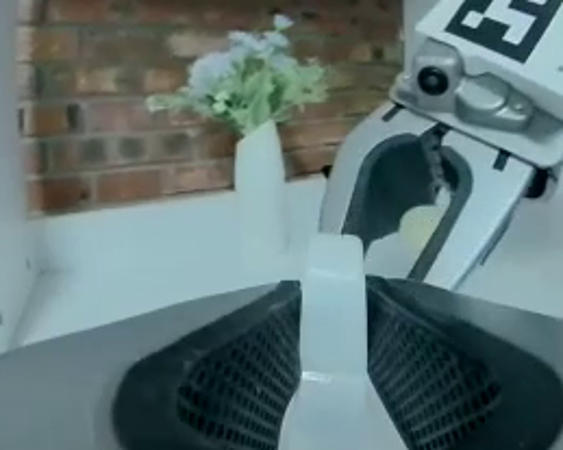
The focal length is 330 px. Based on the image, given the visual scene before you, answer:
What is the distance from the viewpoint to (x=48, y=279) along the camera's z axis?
17.16 inches

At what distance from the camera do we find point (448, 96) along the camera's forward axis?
14.5 cm

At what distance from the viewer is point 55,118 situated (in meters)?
0.451

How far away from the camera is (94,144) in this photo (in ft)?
1.610

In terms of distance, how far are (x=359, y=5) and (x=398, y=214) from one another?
60.9 cm

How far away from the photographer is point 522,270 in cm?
38.9

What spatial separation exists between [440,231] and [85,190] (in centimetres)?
53.8

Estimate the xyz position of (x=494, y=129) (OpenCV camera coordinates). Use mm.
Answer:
(106, -42, 138)

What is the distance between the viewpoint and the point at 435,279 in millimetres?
141

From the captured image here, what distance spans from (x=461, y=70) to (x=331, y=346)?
13.9cm

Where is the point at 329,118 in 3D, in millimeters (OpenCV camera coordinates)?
(98, -217, 648)

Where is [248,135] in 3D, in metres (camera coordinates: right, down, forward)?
(-0.045, -0.115, 0.424)

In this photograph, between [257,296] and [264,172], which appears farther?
[264,172]

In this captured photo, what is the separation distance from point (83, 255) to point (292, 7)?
55.5 cm

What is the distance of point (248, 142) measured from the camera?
427 mm

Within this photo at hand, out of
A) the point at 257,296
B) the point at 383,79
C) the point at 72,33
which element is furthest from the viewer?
the point at 383,79

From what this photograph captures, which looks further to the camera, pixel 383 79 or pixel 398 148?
pixel 383 79

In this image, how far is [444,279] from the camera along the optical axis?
0.140 m

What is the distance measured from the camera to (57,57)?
416mm

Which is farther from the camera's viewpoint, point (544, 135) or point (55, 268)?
point (55, 268)

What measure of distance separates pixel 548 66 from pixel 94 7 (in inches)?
22.84

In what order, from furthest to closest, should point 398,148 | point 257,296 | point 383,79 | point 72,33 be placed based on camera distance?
1. point 383,79
2. point 72,33
3. point 398,148
4. point 257,296

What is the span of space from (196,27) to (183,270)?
1.281ft
